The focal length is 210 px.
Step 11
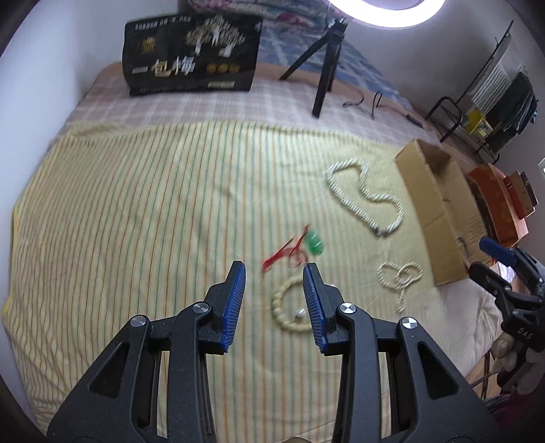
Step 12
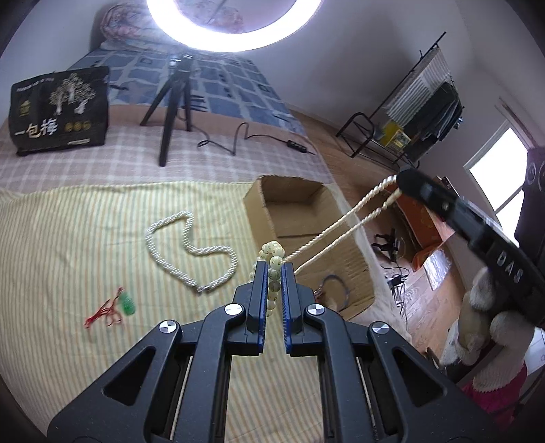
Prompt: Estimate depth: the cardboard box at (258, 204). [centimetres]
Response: I'd say 32.7 centimetres.

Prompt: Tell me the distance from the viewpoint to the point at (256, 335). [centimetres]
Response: The point at (256, 335) sits about 7.0 centimetres away.

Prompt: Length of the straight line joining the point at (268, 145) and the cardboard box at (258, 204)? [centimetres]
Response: Roughly 28.0 centimetres.

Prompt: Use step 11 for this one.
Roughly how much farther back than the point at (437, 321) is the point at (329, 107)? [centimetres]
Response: 15.4 centimetres, approximately.

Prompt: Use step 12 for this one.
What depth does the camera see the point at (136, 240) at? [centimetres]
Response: I'd estimate 24.7 centimetres.

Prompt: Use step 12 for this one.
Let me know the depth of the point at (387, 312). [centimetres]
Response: That's 41.2 centimetres.

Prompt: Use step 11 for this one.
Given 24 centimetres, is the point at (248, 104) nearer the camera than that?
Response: nope

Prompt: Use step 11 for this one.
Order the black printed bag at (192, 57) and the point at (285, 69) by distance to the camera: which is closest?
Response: That's the black printed bag at (192, 57).

